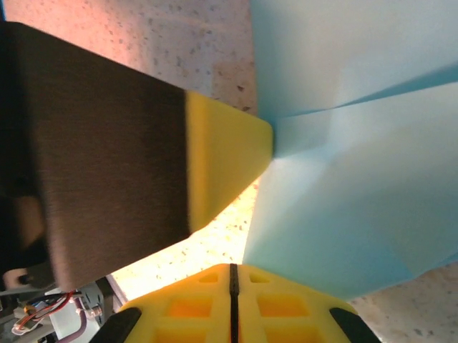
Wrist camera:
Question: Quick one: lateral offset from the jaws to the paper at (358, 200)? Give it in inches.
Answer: The TCP must translate sideways to align with the paper at (358, 200), by 1.4 inches right.

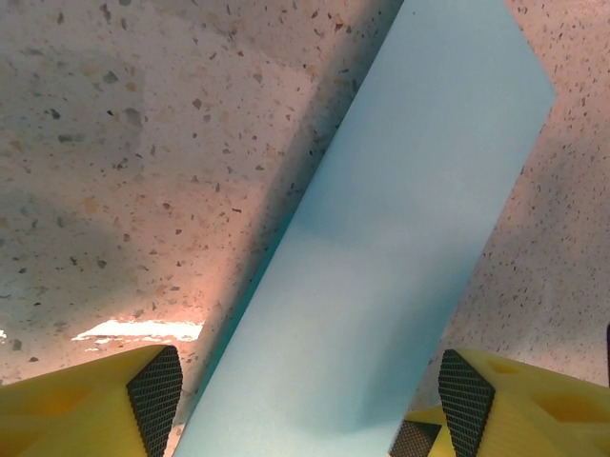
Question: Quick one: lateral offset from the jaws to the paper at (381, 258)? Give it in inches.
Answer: The TCP must translate sideways to align with the paper at (381, 258), by 1.0 inches right.

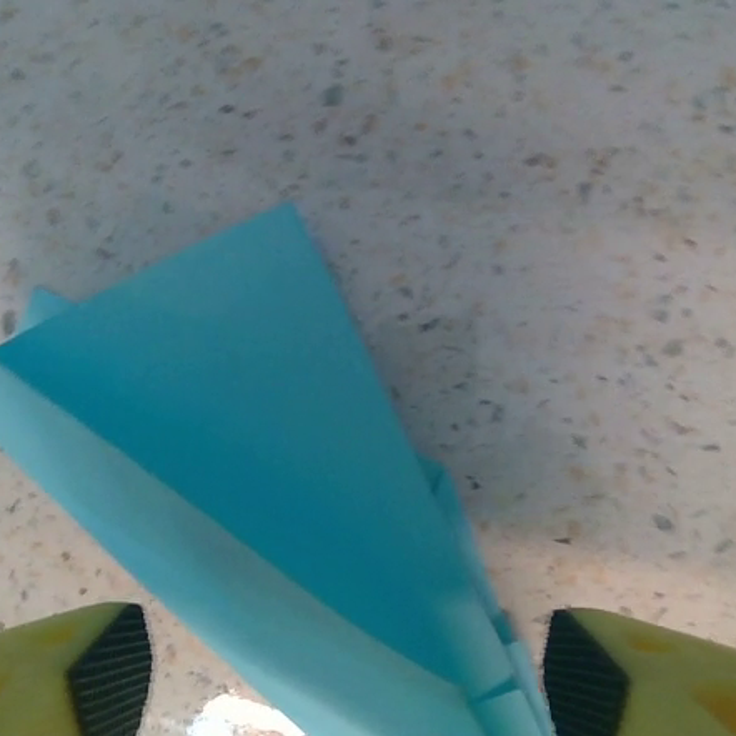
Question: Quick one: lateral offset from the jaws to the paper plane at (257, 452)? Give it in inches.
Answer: The TCP must translate sideways to align with the paper plane at (257, 452), by 0.7 inches left.

